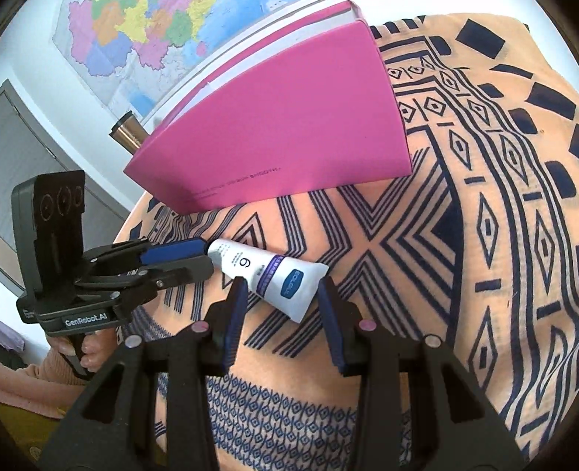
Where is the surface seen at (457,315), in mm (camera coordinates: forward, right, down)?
(79, 78, 38)

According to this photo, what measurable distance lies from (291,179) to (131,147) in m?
0.514

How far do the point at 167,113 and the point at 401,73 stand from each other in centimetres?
58.4

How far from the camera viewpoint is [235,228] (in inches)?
8.15

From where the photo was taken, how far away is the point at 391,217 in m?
0.129

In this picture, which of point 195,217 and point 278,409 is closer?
point 278,409

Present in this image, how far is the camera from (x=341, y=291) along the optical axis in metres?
0.122

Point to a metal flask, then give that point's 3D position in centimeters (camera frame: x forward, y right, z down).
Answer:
(130, 134), at (42.1, -39.6, -24.7)

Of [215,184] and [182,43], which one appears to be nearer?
[215,184]

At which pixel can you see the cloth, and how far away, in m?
[474, 253], 0.088 m

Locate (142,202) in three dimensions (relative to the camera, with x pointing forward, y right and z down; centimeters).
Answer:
(47.2, -36.3, -7.9)

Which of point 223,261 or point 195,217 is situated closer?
point 223,261

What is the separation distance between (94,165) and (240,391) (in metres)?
1.539

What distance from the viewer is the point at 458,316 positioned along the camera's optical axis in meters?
0.079

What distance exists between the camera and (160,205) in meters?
0.370

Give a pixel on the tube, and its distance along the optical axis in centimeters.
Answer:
(268,274), 13.8 centimeters

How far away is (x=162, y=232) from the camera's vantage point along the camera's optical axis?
29.7 cm

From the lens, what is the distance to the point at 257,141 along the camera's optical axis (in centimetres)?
14.5

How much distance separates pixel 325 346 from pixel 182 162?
0.608 ft

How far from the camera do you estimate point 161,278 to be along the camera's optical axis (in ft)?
0.423

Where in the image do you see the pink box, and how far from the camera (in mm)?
(290,134), 135 mm
